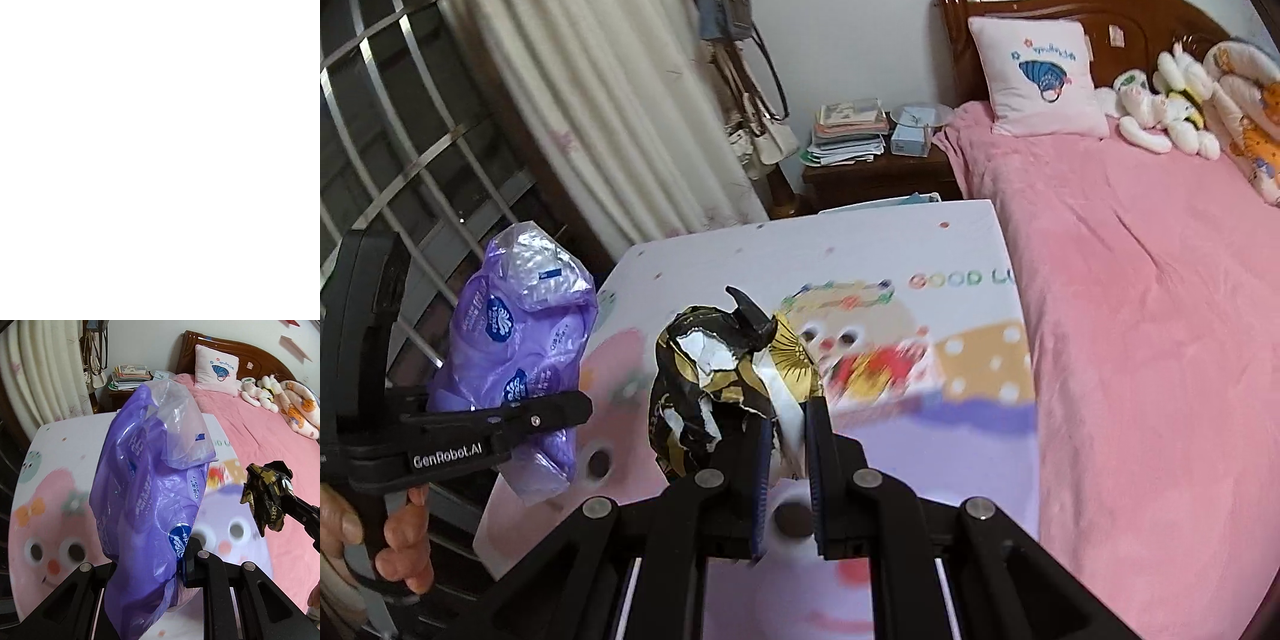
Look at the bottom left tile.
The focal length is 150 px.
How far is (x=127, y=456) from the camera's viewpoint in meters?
0.075

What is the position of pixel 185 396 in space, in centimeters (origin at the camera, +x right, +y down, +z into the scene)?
(1.6, -5.4, 8.6)

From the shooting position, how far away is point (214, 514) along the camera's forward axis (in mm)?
286

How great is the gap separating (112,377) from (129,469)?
1215mm

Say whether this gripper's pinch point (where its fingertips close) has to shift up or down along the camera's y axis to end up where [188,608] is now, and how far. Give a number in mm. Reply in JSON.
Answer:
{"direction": "down", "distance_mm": 173}

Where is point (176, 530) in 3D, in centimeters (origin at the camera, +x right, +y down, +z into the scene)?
(0.8, 2.4, 7.0)

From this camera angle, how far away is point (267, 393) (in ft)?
3.381

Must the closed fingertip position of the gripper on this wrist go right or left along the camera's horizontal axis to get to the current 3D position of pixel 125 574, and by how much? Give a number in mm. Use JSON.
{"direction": "left", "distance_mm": 20}

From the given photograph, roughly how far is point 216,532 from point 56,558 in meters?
0.309

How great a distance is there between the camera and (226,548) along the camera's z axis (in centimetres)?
24.9

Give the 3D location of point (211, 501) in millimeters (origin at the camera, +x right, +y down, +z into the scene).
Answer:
(106, 44, 302)

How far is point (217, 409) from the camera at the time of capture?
0.815 meters

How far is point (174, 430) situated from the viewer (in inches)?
2.94

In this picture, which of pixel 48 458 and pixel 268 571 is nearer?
pixel 268 571

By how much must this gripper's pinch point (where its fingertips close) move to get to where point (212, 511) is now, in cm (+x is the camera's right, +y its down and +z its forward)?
(10.3, 2.2, 16.1)

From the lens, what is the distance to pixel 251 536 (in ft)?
0.875

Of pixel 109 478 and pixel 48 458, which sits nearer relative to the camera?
pixel 109 478

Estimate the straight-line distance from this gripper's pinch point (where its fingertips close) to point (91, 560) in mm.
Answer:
173

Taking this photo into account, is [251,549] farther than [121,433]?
Yes

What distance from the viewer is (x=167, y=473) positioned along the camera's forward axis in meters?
0.072

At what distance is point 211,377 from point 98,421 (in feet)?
3.050

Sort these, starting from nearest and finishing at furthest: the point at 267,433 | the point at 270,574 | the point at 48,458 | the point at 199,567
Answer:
1. the point at 199,567
2. the point at 270,574
3. the point at 48,458
4. the point at 267,433

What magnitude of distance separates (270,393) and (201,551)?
1744 millimetres

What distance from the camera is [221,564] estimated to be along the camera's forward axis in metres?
0.065

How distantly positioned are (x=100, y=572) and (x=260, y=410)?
1.524 meters

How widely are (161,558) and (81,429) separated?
43.0cm

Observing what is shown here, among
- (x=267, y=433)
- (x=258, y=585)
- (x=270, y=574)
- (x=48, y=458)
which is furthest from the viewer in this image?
(x=267, y=433)
